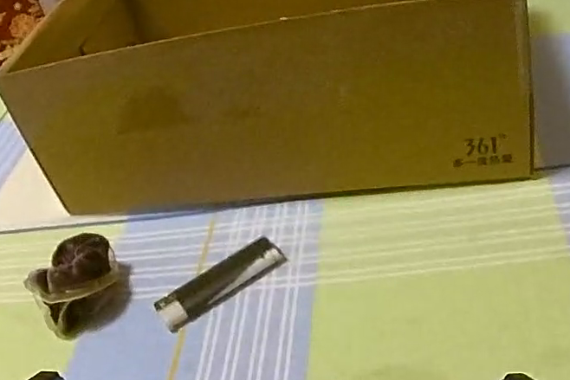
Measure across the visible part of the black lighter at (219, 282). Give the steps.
Real span ≈ 8.0 cm
Edge pixels: (162, 319), (276, 247)
Span in the image = √((276 - 162)² + (319 - 247)²) = 135 px
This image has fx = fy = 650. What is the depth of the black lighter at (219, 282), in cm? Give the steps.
Distance from the camera = focal length × real span / span in the image = 650 × 8.0 / 135 = 38.5 cm
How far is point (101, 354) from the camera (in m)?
0.369
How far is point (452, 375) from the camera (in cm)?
30.3
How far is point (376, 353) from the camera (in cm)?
32.5
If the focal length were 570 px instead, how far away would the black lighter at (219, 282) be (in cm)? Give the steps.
Distance from the camera = focal length × real span / span in the image = 570 × 8.0 / 135 = 33.8 cm
